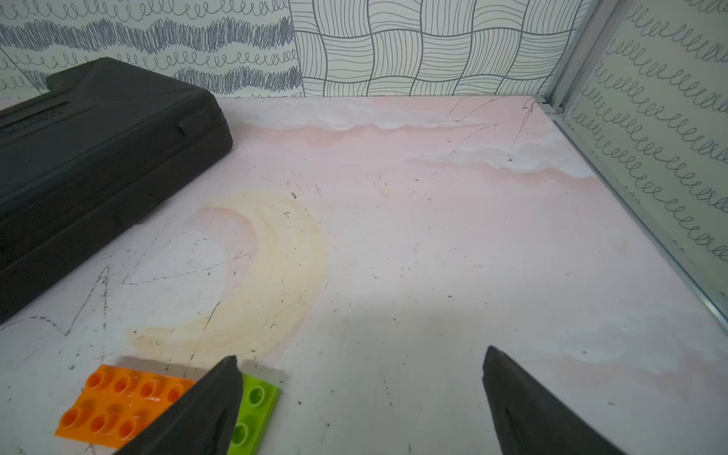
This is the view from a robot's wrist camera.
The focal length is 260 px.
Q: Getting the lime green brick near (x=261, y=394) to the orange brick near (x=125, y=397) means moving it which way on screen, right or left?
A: Left.
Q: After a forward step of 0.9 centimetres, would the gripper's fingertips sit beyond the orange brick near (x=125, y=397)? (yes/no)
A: No.
